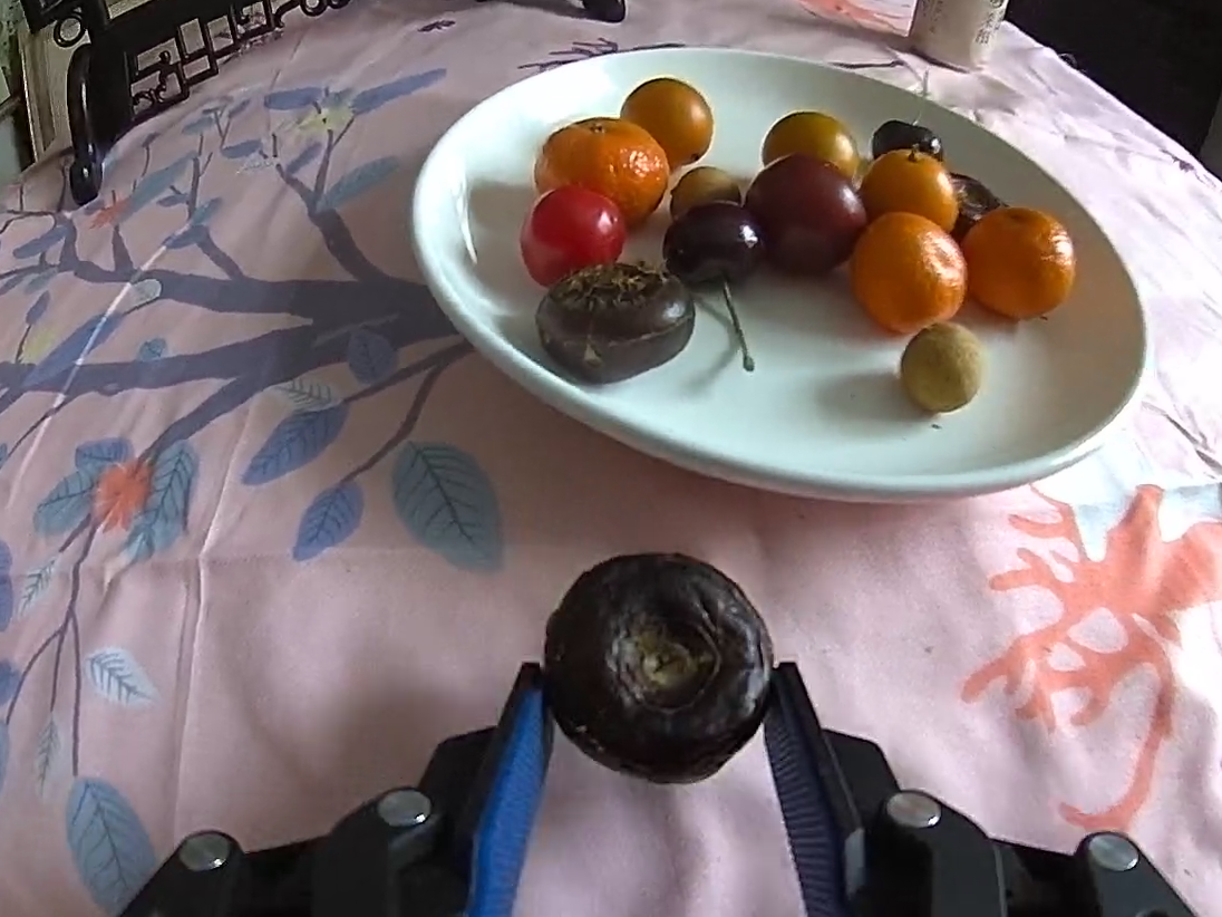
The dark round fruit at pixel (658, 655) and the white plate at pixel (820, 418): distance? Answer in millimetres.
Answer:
Estimated: 96 millimetres.
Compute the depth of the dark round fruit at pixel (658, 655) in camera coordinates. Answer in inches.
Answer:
It's 4.4 inches away.
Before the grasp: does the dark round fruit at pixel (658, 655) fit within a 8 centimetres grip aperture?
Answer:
yes
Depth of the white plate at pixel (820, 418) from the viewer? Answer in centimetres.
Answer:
Roughly 18.3 centimetres.
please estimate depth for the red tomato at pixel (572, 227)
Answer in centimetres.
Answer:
Looks like 18.4 centimetres.
